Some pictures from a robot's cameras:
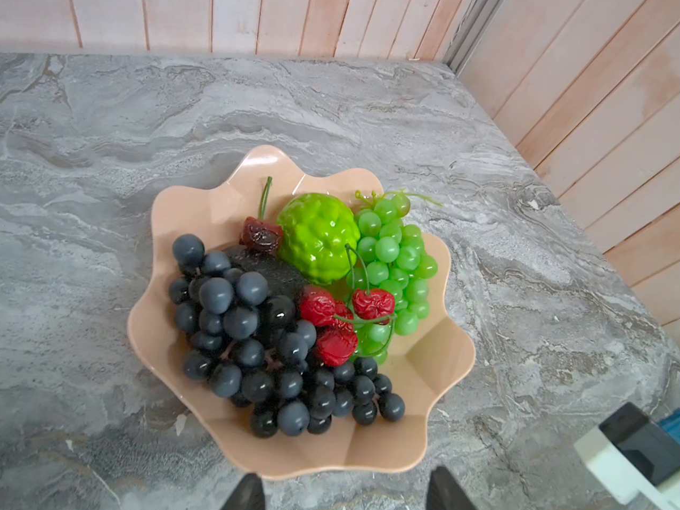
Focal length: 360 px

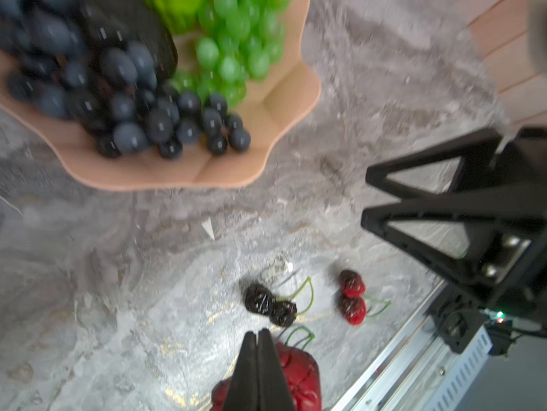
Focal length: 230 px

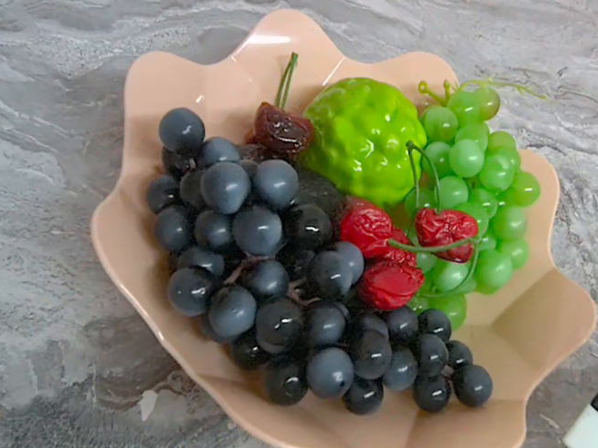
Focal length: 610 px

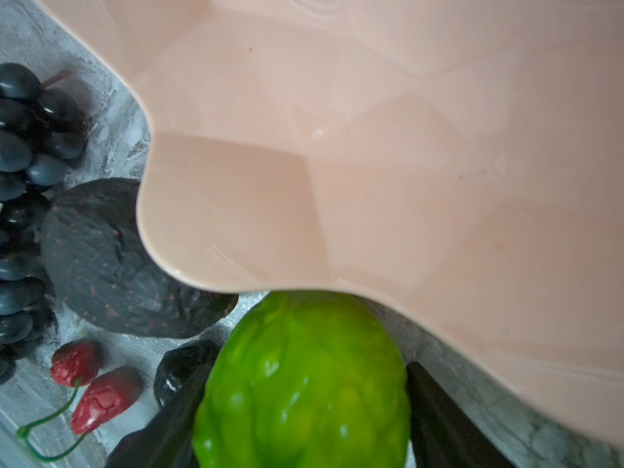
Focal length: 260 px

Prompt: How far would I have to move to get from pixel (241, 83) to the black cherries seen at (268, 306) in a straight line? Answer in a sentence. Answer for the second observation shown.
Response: They're about 187 mm apart.

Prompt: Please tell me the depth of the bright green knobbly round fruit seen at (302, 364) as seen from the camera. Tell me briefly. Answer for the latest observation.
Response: Estimated at 66 mm.

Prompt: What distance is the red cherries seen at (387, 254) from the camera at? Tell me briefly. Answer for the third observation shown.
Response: Maybe 283 mm.

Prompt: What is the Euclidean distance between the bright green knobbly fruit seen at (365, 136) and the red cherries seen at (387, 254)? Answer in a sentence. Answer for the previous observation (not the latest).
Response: That's roughly 62 mm.

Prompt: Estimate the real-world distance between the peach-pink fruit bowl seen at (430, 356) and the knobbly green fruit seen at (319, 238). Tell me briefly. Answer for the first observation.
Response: Roughly 127 mm in a straight line.

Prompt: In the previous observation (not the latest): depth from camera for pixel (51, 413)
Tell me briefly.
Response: Close to 279 mm.

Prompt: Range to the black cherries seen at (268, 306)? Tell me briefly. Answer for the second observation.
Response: Roughly 204 mm.

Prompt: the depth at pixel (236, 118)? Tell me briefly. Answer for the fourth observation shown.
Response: Around 88 mm.

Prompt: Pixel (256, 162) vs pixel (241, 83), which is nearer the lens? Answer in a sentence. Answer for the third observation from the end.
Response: Pixel (256, 162) is closer to the camera.

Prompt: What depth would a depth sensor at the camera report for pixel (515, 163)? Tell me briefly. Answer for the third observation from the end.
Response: 143 mm, roughly.

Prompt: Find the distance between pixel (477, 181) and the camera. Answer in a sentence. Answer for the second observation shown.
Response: The camera is 173 mm from pixel (477, 181).

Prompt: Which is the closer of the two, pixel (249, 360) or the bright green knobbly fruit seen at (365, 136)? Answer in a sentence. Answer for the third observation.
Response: I'd say pixel (249, 360).

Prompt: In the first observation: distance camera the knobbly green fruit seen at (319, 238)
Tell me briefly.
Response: Maybe 271 mm.

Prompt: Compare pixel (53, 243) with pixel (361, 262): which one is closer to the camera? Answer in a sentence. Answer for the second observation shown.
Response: It looks like pixel (53, 243) is nearer.

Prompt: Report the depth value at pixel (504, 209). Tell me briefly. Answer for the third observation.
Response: 313 mm, roughly.

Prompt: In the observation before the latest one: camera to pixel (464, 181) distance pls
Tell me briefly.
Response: 313 mm from the camera.

